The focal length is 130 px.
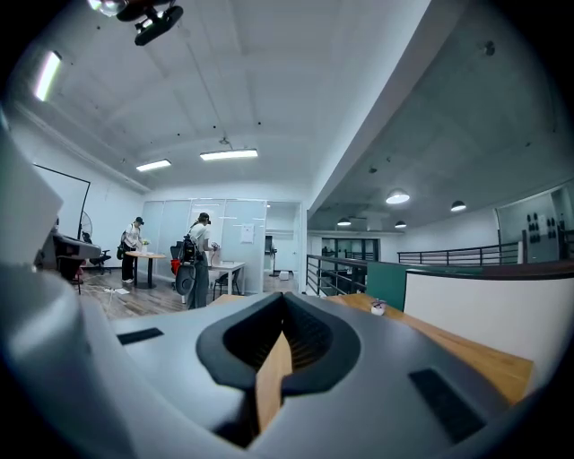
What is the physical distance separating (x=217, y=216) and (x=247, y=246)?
1181 mm

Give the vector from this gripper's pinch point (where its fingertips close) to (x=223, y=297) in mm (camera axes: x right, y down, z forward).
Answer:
(-403, 418, 681)

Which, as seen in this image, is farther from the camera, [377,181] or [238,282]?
[377,181]

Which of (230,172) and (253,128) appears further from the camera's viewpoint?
(230,172)

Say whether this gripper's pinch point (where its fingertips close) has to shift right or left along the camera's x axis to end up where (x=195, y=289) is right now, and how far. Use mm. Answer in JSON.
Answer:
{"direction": "left", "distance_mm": 1342}

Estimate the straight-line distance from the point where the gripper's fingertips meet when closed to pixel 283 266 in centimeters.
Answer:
491.1

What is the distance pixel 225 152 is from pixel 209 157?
409mm

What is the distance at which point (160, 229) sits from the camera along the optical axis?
3.23 meters

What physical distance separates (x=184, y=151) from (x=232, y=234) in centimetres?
272.9

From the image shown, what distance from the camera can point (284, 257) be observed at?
15.812ft

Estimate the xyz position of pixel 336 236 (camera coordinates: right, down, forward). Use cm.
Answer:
(181.8, 35.6, 460.1)

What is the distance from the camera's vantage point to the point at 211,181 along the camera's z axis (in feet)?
11.79

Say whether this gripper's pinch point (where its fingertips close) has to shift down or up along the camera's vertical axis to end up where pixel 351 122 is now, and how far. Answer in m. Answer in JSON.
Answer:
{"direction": "up", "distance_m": 1.168}

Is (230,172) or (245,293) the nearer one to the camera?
(245,293)

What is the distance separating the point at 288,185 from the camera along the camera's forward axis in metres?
3.61

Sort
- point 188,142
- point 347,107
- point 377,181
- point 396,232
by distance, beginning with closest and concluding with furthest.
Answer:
point 347,107, point 188,142, point 377,181, point 396,232

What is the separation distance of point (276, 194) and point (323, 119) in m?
2.08

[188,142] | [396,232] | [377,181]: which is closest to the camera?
[188,142]

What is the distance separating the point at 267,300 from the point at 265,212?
349.1 cm

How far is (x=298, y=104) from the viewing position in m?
2.10

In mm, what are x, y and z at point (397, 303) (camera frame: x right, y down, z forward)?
(590, 407, 528)

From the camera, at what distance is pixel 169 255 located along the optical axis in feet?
10.15

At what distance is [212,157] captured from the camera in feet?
7.95

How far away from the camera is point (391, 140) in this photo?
2.13 meters

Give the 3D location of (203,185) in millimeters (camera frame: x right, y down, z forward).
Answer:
(-2462, -1230, 3570)

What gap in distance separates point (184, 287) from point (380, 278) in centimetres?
233.1

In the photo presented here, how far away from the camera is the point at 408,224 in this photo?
163.63 inches
